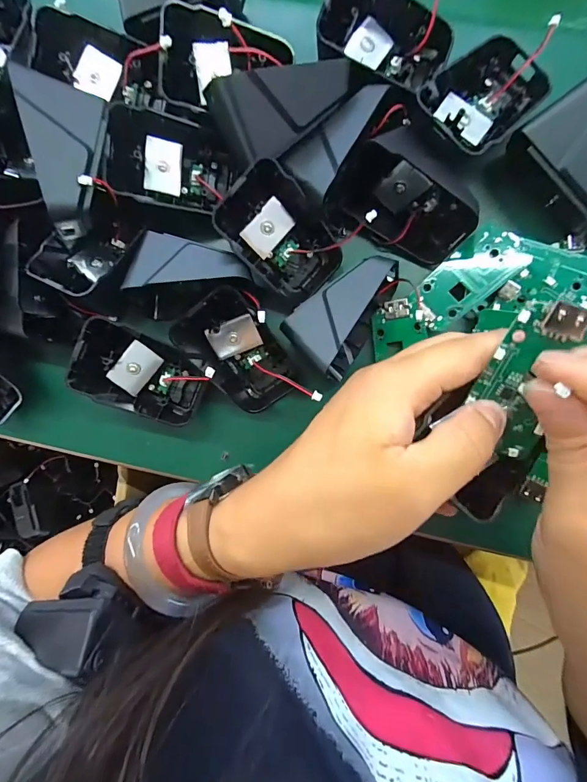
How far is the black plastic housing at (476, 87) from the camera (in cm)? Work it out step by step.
Edges: (440, 130), (525, 53)
Actual span ≈ 6.0 cm
Apparent span = √((525 - 440)² + (130 - 53)²) = 115 px
Focal length ≈ 380 px
Depth = focal length × actual span / apparent span = 380 × 6.0 / 115 = 19.8 cm
